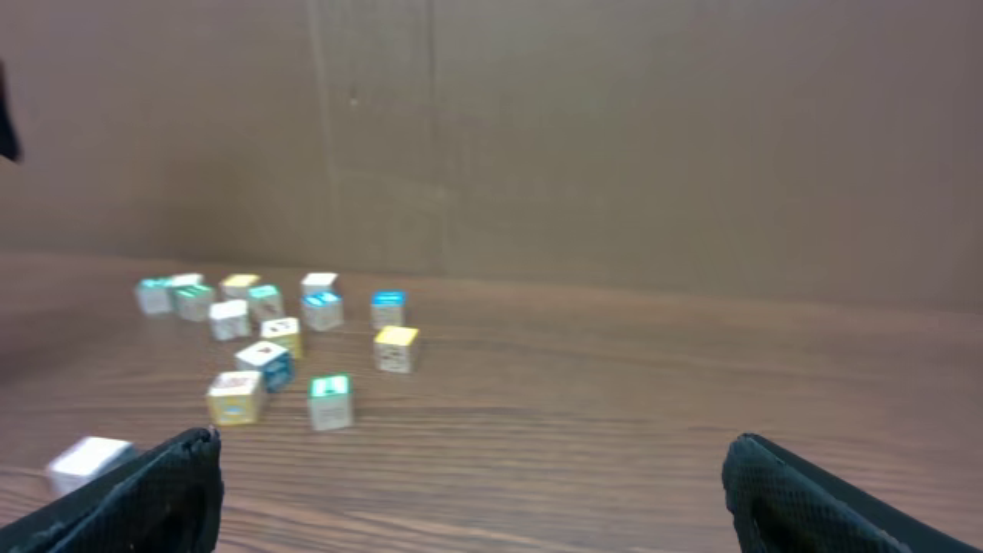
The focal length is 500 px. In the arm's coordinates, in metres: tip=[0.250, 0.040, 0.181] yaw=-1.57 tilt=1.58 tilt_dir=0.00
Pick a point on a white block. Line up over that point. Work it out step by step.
White block: at (97, 453)
Spot straight below the gripper: below the image
Offset right in the image ~ -0.258 m
Offset up in the image ~ 0.174 m
Image right, in the arm's axes = (cos(yaw), sin(yaw)) = (cos(-1.57), sin(-1.57)) = (0.001, -1.000)
Image up, in the arm's axes = (-sin(yaw), cos(yaw)) = (1.000, 0.001)
Move = offset right * image right + offset up * image up = -0.258 * (0.001, -1.000) + 0.174 * (1.000, 0.001) = (0.174, 0.258) m
New position = tip + move = (0.250, 0.040) + (0.174, 0.258) = (0.424, 0.298) m
Distance to move = sqrt(0.174**2 + 0.258**2) = 0.311 m
Already lined up (within 0.02 m)? 0.311 >= 0.02, so no
